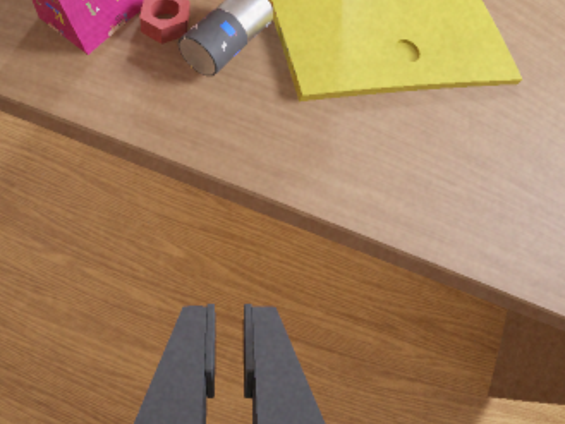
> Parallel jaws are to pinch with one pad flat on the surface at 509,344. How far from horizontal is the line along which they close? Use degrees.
1 degree
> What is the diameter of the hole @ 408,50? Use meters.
0.021 m
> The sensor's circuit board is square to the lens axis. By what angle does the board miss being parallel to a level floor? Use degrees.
20 degrees
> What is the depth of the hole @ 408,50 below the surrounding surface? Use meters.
0.004 m
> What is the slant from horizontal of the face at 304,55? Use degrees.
0 degrees
